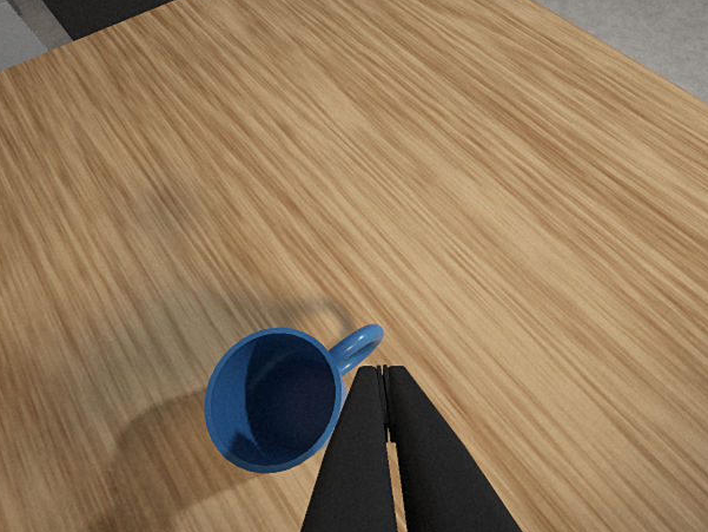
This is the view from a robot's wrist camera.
I need to know if the point at [79, 412] is closer than 40 cm to the camera. Reply YES or NO. YES
please estimate depth for the mug @ [280, 395]
A rough figure will do. 24 cm
is the point at [427, 264] nearer to camera compared to the point at [438, 59]
Reply YES or NO. YES
Which sits in front relative to the camera, the point at [117, 172] or the point at [463, 25]? the point at [117, 172]
Say the depth of the point at [114, 266]. A rough figure will do. 29 cm
the camera and the point at [382, 505] less than 4 cm apart? Reply YES or NO. NO
